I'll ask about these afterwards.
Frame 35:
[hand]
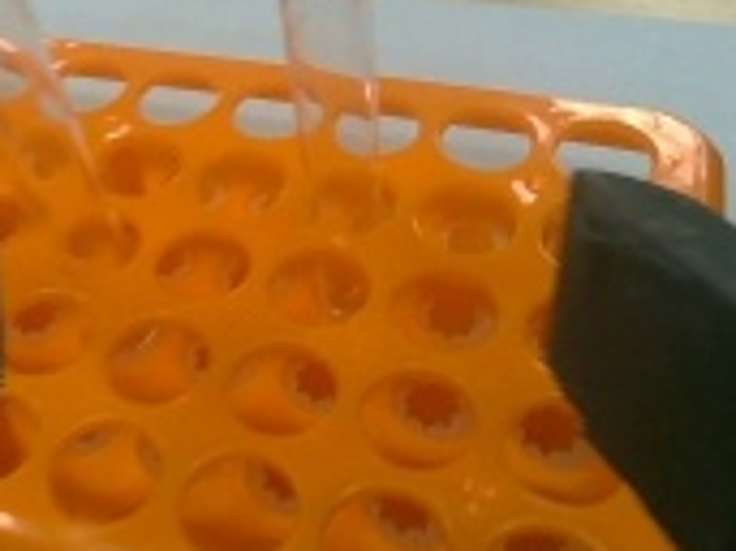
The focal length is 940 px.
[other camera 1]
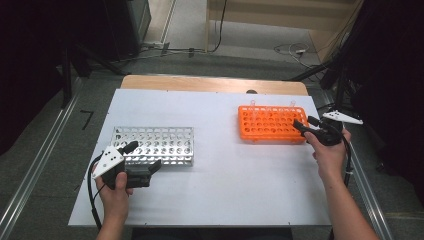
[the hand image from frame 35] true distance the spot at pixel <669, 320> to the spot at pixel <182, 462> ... 9 centimeters.
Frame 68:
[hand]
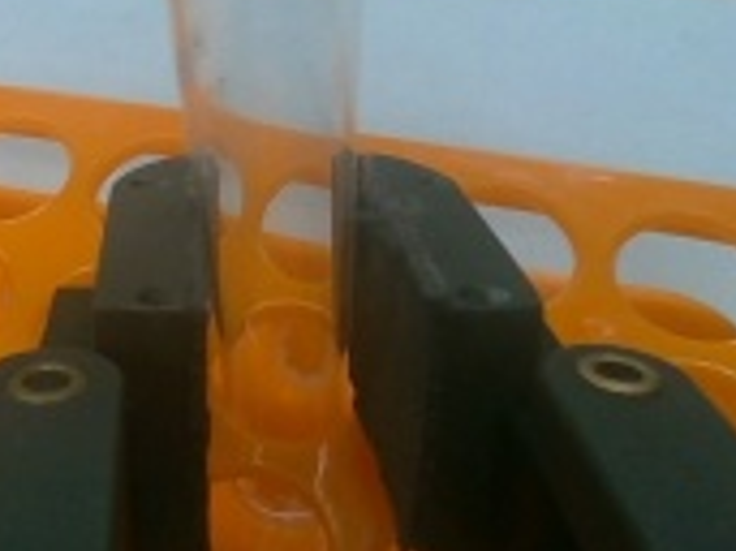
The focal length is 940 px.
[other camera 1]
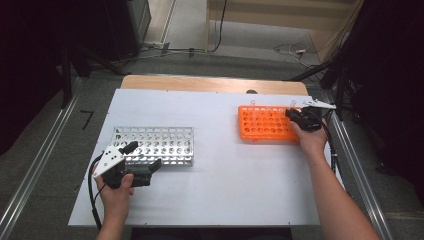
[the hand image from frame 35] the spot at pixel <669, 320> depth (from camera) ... 9 centimeters.
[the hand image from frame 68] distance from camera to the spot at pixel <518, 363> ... 8 centimeters.
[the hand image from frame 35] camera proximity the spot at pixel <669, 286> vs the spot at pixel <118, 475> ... The spot at pixel <669, 286>.
